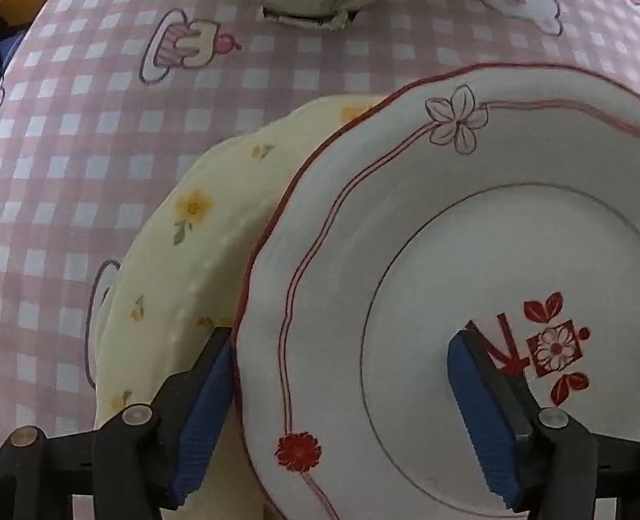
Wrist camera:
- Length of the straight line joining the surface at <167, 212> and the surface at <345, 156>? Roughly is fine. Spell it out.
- Six centimetres
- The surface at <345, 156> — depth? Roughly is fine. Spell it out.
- Eleven centimetres
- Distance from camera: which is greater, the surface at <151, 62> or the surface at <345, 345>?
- The surface at <151, 62>
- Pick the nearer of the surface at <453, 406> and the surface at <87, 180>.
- The surface at <453, 406>
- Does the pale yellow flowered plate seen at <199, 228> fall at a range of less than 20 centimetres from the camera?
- Yep
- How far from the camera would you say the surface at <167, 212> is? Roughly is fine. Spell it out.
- Twelve centimetres
